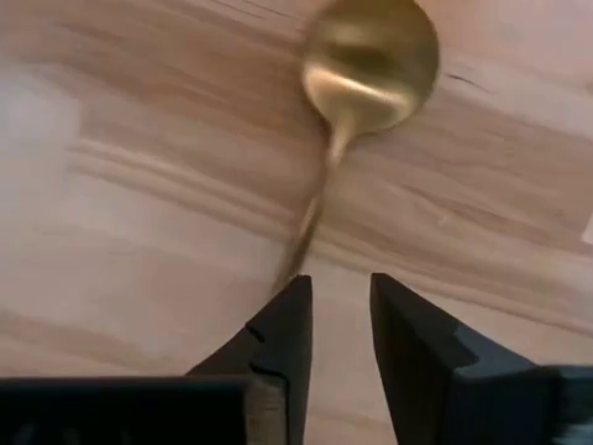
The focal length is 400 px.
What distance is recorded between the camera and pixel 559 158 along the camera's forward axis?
5.11 inches

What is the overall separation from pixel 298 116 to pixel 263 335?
0.257 ft

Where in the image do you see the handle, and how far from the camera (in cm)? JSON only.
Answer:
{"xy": [303, 247], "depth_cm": 13.3}

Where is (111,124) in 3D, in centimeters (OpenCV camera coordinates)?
(-5.8, -3.1, 12.6)

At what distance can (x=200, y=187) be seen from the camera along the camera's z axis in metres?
0.13

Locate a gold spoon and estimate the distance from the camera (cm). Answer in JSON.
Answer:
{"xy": [365, 62], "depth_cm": 11.6}

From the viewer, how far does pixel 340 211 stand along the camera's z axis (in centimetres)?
13.2

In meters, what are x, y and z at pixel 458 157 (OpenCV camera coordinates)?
(0.053, -0.021, 0.129)

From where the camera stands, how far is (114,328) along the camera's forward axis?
0.14m

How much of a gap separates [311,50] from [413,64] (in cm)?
3.0

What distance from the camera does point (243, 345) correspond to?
66mm

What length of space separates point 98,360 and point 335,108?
0.12m

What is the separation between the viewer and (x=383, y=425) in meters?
0.14

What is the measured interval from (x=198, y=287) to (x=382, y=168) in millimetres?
73

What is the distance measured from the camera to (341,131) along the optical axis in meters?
0.13

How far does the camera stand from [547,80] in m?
0.13
